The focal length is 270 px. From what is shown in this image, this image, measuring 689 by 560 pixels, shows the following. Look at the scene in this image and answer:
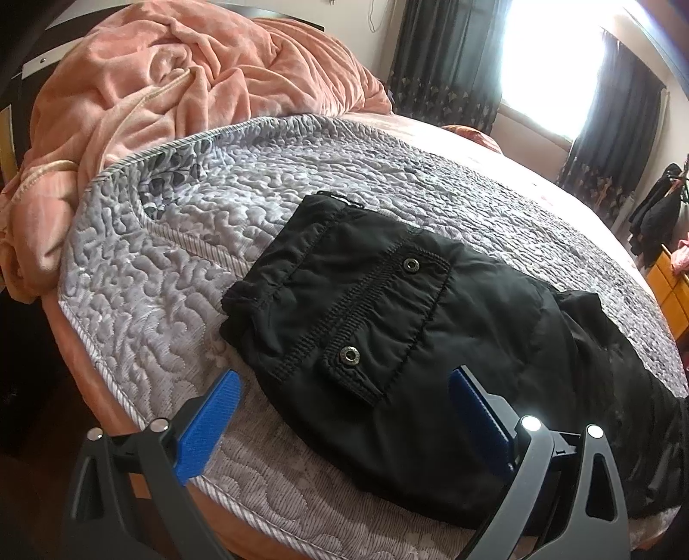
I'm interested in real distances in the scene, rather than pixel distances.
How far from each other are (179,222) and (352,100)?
907mm

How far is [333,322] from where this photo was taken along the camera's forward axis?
0.159 m

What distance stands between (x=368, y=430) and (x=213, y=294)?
0.519ft

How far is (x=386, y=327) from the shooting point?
0.157m

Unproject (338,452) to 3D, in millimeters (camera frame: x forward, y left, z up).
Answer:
(120, 3, -83)

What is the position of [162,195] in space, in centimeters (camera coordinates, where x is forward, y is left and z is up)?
(27.0, 23.8, 12.8)

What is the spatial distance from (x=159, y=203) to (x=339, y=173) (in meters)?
0.260

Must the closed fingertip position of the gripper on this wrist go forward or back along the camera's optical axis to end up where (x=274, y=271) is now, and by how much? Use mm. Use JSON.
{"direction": "forward", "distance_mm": 43}

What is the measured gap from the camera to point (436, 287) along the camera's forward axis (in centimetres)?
17.6

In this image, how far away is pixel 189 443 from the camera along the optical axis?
63 millimetres

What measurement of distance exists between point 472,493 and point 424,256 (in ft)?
0.533

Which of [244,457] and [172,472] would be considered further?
[244,457]

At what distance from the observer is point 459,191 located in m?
0.411

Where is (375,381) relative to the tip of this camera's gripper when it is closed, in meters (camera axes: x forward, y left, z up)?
(0.007, -0.017, -0.013)

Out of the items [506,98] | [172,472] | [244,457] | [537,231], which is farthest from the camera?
[506,98]

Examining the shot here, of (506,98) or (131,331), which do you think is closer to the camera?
(131,331)

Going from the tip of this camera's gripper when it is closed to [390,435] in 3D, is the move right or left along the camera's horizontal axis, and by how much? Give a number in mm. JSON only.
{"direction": "right", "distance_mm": 25}

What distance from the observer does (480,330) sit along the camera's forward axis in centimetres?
15.9

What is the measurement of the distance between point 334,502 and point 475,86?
328.2 centimetres

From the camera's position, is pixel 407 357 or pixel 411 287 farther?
pixel 411 287

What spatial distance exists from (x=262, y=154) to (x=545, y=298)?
1.508 feet

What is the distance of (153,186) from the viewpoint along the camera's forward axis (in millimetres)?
249

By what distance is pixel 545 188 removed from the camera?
83.8cm

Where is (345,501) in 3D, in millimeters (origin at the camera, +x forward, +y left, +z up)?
(118, -1, -120)

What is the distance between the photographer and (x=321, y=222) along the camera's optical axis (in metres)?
0.207

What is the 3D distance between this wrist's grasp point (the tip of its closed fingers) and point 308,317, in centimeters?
4.3

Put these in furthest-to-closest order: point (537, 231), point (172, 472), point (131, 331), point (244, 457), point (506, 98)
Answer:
point (506, 98) > point (537, 231) > point (131, 331) > point (244, 457) > point (172, 472)
